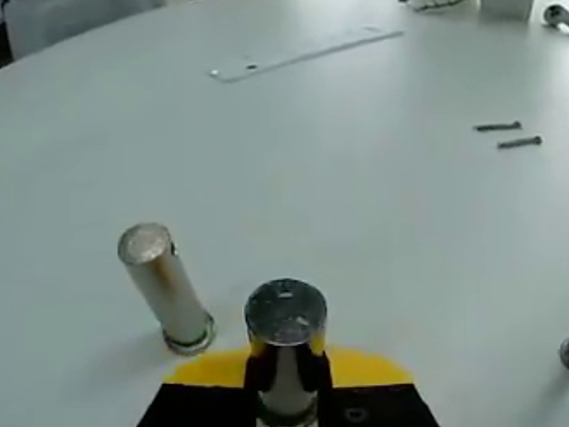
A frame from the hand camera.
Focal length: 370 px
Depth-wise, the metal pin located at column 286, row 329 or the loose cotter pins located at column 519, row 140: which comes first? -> the metal pin
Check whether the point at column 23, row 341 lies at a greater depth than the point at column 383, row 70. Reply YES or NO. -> NO
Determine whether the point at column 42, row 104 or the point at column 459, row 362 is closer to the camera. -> the point at column 459, row 362
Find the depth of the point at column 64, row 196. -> 243 millimetres
